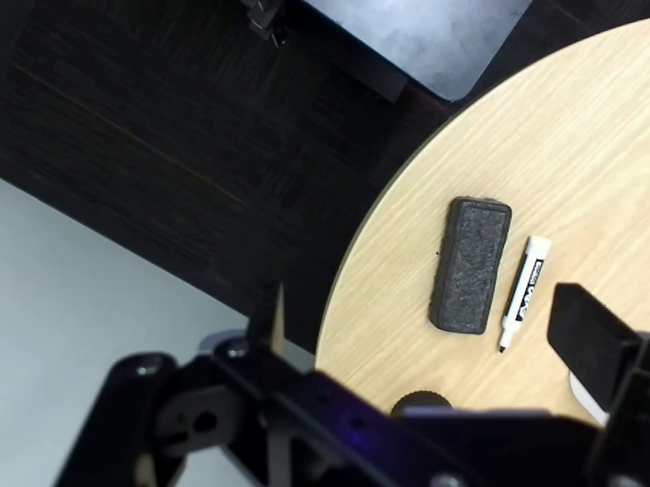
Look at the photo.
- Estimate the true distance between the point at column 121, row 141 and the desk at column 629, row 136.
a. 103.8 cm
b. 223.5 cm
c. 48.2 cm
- a.
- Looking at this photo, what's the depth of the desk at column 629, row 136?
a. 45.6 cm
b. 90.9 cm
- a.
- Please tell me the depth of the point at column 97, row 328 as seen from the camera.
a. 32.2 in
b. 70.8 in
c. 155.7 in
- a.
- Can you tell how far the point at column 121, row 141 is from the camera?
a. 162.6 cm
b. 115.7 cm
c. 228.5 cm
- b.
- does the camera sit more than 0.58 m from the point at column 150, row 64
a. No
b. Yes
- b.
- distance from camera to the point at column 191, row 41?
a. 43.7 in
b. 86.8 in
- a.
